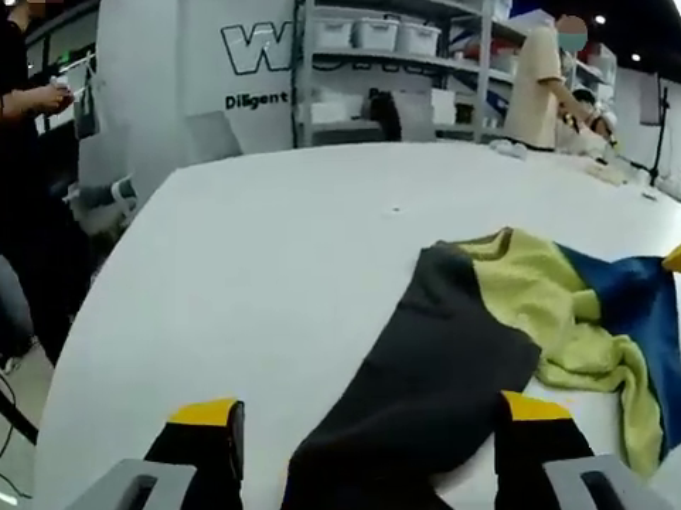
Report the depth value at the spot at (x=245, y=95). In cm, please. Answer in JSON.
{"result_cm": 215.0}
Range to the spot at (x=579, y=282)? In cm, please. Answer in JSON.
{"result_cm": 24.0}
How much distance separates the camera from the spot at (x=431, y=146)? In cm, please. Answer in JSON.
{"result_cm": 101.6}
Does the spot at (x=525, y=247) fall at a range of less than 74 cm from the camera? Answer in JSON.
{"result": true}
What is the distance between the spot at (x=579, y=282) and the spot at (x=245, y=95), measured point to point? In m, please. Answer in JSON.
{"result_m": 2.556}
